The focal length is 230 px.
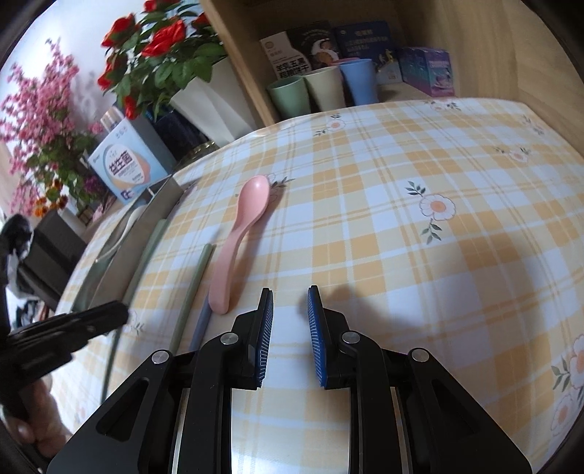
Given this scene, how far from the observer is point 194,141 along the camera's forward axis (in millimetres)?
629

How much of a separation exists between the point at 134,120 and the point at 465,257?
0.712m

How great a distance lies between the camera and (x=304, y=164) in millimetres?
261

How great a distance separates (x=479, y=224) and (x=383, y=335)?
0.110m

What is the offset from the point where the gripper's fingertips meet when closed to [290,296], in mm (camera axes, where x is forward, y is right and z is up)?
(22, 1, 0)

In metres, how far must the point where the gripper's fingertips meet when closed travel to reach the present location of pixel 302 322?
0.017

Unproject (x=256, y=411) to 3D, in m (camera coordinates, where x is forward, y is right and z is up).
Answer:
(0.105, -0.019, -0.099)

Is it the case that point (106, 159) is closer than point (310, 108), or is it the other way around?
point (310, 108)

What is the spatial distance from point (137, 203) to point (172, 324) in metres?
0.287

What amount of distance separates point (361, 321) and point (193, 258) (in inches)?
6.90

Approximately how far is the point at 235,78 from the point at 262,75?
54 mm

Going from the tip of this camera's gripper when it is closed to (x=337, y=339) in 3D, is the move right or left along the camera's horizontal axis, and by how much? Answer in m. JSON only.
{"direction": "right", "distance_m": 0.018}

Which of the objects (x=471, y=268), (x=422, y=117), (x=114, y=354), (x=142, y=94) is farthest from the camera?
(x=142, y=94)

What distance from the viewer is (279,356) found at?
125 millimetres

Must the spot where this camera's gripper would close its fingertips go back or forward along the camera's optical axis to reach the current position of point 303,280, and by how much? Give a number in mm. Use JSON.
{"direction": "forward", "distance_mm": 26}

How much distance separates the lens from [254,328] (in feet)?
0.281

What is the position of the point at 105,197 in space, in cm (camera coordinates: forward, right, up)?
(82.2, -89.5, 21.9)

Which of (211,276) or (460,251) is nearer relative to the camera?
(460,251)

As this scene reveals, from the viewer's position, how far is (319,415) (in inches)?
3.65

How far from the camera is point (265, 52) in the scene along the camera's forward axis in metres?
0.396

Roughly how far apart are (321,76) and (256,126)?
0.536 feet

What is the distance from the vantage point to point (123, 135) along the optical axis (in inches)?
17.76

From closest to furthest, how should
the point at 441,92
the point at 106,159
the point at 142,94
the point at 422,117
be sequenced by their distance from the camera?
the point at 422,117
the point at 142,94
the point at 441,92
the point at 106,159

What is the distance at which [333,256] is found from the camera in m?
0.158

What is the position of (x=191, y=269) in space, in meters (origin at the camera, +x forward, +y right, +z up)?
(0.211, -0.097, -0.028)

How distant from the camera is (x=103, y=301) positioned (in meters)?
0.202

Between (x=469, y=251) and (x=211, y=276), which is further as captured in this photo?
(x=211, y=276)
